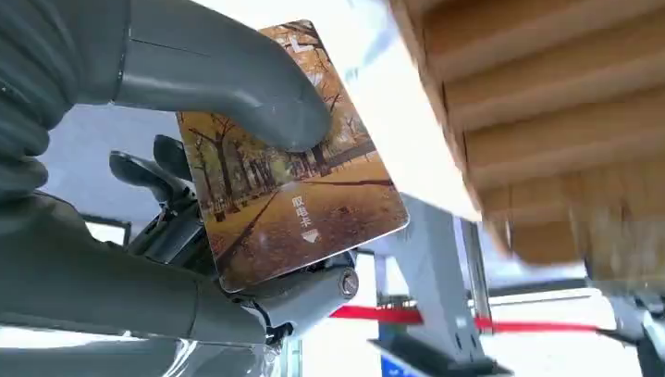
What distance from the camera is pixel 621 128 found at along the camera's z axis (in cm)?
13.3

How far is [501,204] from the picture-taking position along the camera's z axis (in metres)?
0.17

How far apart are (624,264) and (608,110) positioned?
53mm

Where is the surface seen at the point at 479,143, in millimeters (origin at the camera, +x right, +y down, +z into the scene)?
(57, -18, 157)

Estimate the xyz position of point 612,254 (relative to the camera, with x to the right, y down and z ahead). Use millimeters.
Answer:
(98, 23, 141)

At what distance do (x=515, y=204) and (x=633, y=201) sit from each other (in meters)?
0.04

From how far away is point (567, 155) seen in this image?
0.467 feet

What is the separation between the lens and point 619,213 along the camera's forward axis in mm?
147

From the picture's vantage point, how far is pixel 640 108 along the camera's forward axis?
0.13 m

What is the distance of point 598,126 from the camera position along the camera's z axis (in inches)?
5.38

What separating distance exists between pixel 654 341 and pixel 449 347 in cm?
81.7

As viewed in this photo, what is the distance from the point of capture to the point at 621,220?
0.14m

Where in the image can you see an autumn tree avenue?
[300, 192]

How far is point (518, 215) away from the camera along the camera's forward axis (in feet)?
0.55
